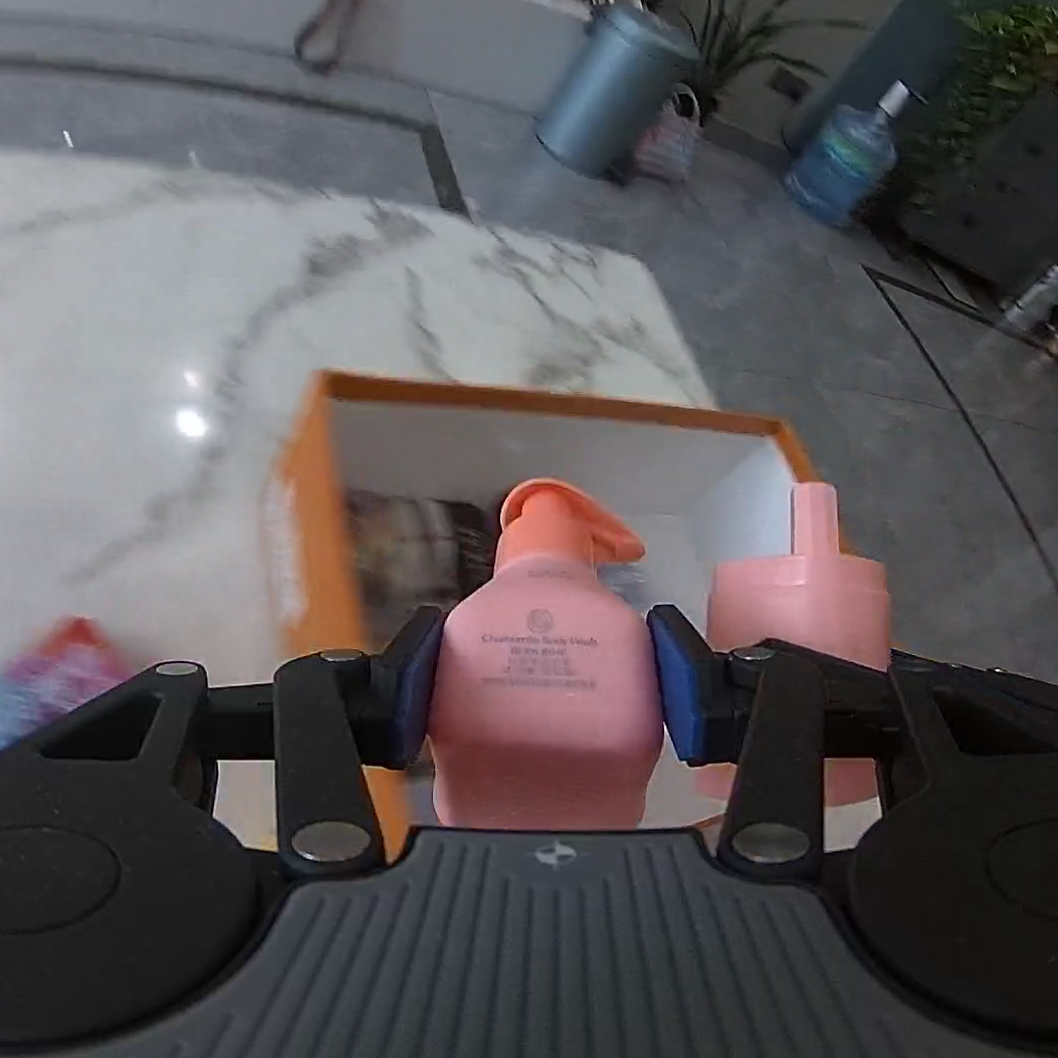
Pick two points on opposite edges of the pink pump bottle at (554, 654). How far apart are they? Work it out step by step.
Physical size ≈ 3.8 cm
Edge pixels: (440, 654), (651, 654)
Apparent size = 651 - 440 = 211 px
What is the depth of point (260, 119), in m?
1.301
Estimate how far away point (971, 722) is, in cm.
8.1
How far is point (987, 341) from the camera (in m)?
2.803
